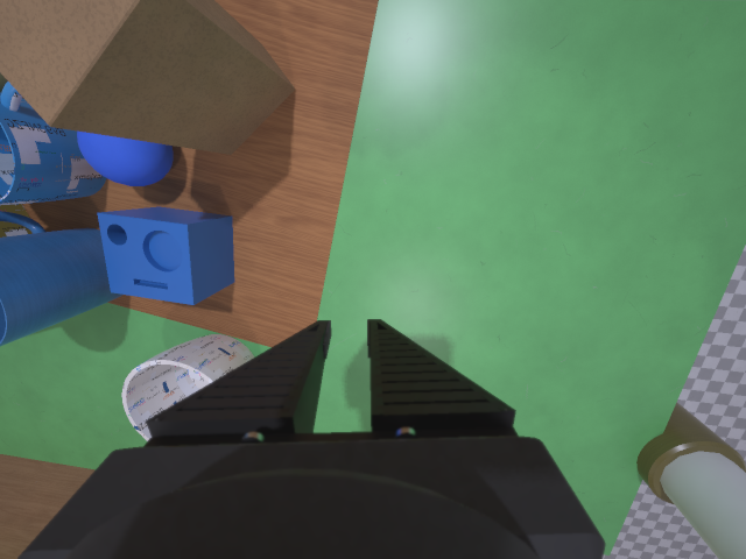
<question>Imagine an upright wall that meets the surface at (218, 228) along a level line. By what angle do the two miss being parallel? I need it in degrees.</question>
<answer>0°</answer>
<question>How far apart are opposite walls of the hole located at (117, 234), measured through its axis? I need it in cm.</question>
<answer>1.8 centimetres</answer>
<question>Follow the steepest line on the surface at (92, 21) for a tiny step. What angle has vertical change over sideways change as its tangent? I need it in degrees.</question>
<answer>0°</answer>
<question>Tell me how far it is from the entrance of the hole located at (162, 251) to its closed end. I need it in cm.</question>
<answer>0.6 centimetres</answer>
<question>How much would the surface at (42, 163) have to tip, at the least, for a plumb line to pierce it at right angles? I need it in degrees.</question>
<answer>89°</answer>
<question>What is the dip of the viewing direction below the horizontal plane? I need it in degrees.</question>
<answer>71°</answer>
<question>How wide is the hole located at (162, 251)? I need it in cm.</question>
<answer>3.6 centimetres</answer>
